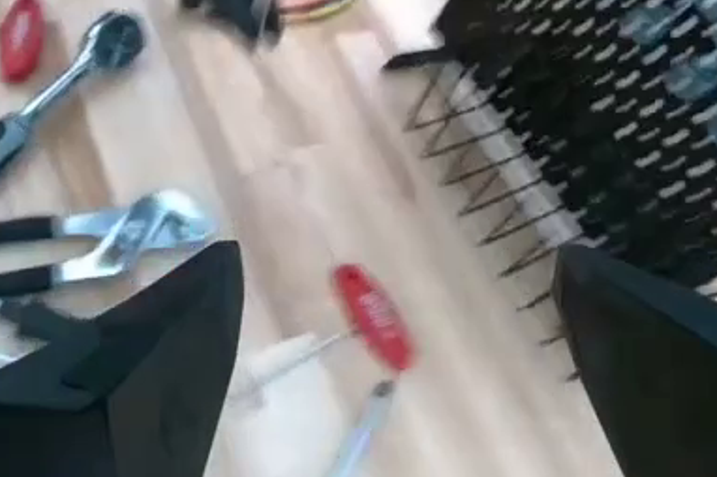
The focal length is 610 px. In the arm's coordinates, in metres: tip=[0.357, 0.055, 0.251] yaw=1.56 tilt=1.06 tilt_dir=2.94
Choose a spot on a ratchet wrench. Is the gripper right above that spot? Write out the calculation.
Ratchet wrench: at (21, 126)
Spot straight below the gripper: below the picture
Offset right in the picture ≈ -0.141 m
Offset up in the picture ≈ 0.190 m
Picture right, in the arm's axes = (cos(yaw), sin(yaw)) = (cos(1.56), sin(1.56)) = (0.011, 1.000)
Picture up, in the arm's axes = (-sin(yaw), cos(yaw)) = (-1.000, 0.011)
Move = offset right × picture right + offset up × picture up = -0.141 × (0.011, 1.000) + 0.190 × (-1.000, 0.011) = (-0.192, -0.139) m
Target = tip + move = (0.357, 0.055) + (-0.192, -0.139) = (0.165, -0.084) m
Length of the move = √((-0.192)² + (-0.139)²) = 0.237 m
Lined up (within 0.02 m)? 0.237 ≥ 0.02, so no
